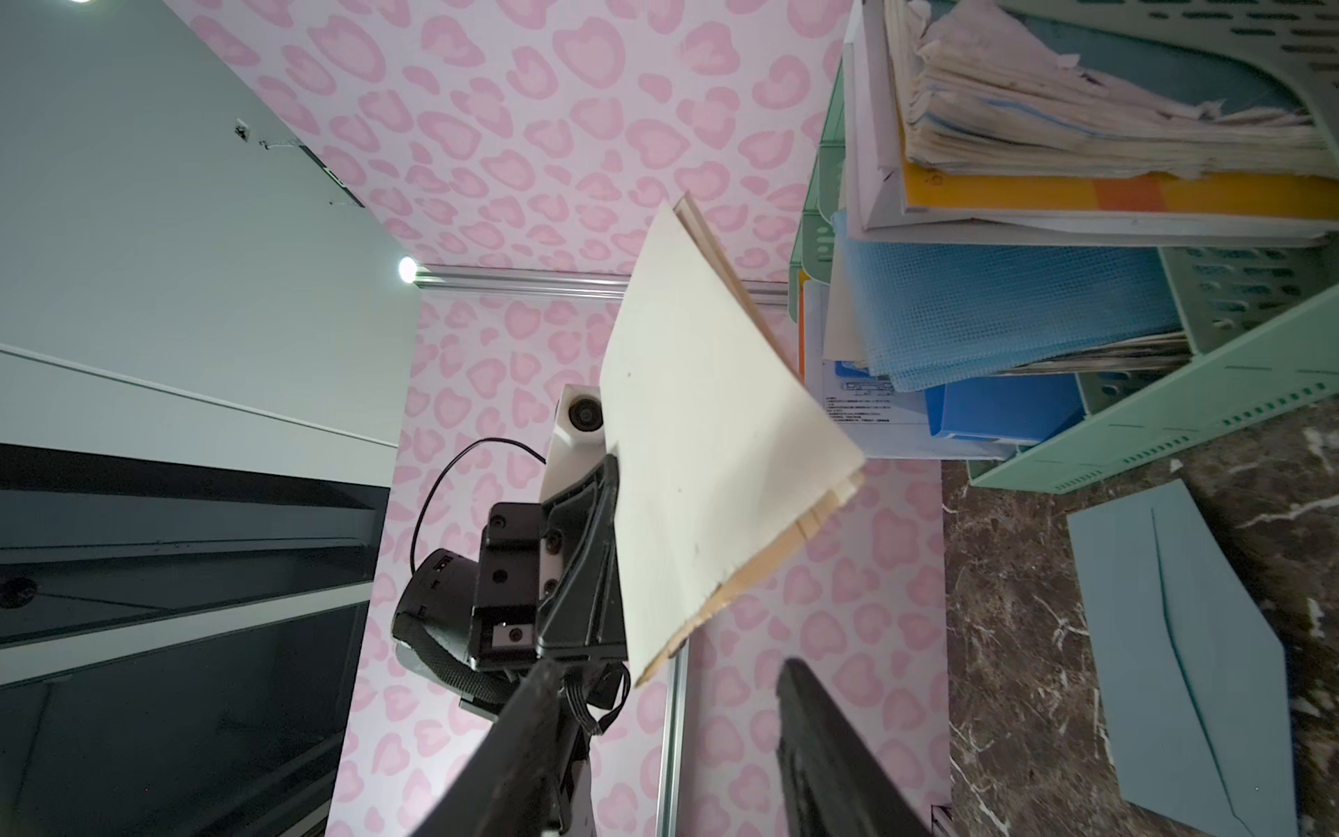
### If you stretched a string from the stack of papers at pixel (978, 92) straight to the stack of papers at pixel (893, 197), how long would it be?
Estimated: 2.3 in.

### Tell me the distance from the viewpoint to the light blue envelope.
13.4 in or so.

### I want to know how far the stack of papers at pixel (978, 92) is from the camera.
Close to 9.1 in.

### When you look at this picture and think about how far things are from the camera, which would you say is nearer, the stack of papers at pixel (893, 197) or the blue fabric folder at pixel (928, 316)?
The stack of papers is nearer.

